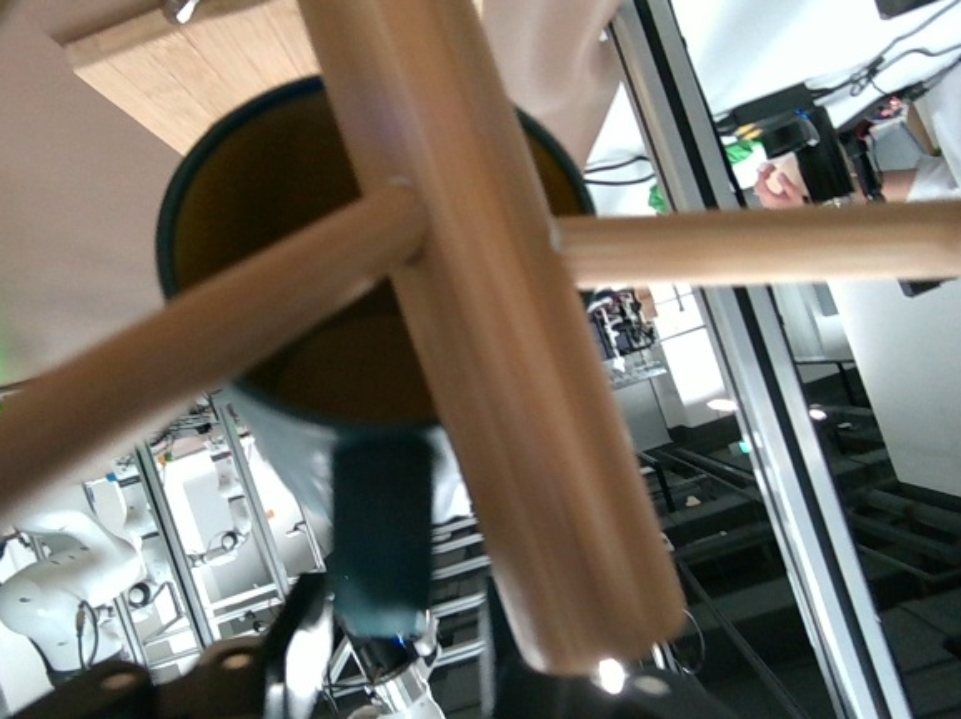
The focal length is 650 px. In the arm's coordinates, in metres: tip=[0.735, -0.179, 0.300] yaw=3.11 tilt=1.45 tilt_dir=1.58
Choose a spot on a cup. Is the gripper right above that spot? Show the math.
Cup: pixel (337, 408)
Where the gripper would land: above the picture
Gap right in the picture ≈ 0.012 m
Gap up in the picture ≈ 0.053 m, ignoring height (the point only appears below the landing spot because of the viewpoint)
Picture right, in the arm's axes = (cos(yaw), sin(yaw)) = (cos(3.11), sin(3.11)) = (-1.000, 0.032)
Picture up, in the arm's axes = (-sin(yaw), cos(yaw)) = (-0.032, -1.000)
Move = gap right × picture right + gap up × picture up = 0.012 × (-1.000, 0.032) + 0.053 × (-0.032, -1.000) = (-0.014, -0.053) m
Target = tip + move = (0.735, -0.179) + (-0.014, -0.053) = (0.721, -0.232) m
Distance to move = √((-0.014)² + (-0.053)²) = 0.055 m
Lined up (within 0.02 m)? 0.055 ≥ 0.02, so no
